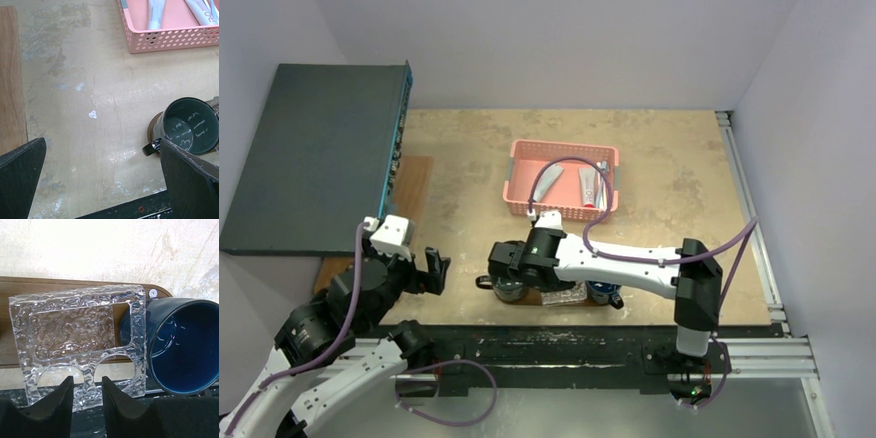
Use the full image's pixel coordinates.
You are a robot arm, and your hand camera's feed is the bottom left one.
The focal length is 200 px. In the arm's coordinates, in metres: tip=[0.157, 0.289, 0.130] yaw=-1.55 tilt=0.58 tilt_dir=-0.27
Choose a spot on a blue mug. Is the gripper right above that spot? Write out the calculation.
Blue mug: at (191, 344)
Going straight down, the gripper lands at: (85, 373)
Offset right in the picture ≈ 0.129 m
Offset up in the picture ≈ 0.005 m
Picture right, in the arm's axes = (cos(yaw), sin(yaw)) = (cos(-1.55), sin(-1.55)) = (0.021, -1.000)
Picture up, in the arm's axes = (-sin(yaw), cos(yaw)) = (1.000, 0.021)
Move = offset right × picture right + offset up × picture up = 0.129 × (0.021, -1.000) + 0.005 × (1.000, 0.021) = (0.008, -0.129) m
New position = tip + move = (0.157, 0.289) + (0.008, -0.129) = (0.165, 0.160) m
Length of the move = √(0.008² + (-0.129)²) = 0.129 m
Lined up (within 0.02 m)? 0.129 ≥ 0.02, so no
